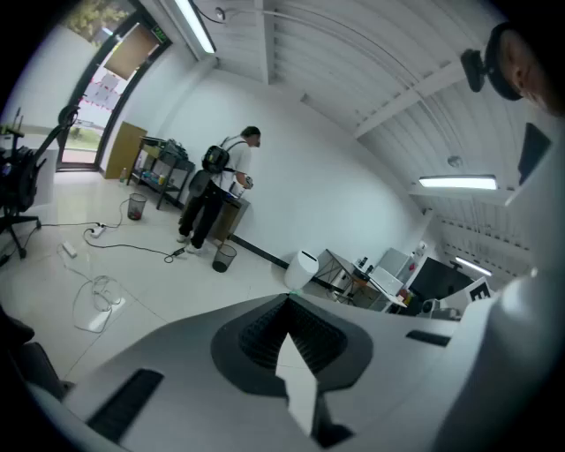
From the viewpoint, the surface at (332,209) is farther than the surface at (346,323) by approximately 2.18 metres.
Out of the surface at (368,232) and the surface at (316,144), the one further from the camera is the surface at (368,232).
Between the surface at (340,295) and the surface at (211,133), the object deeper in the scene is the surface at (340,295).
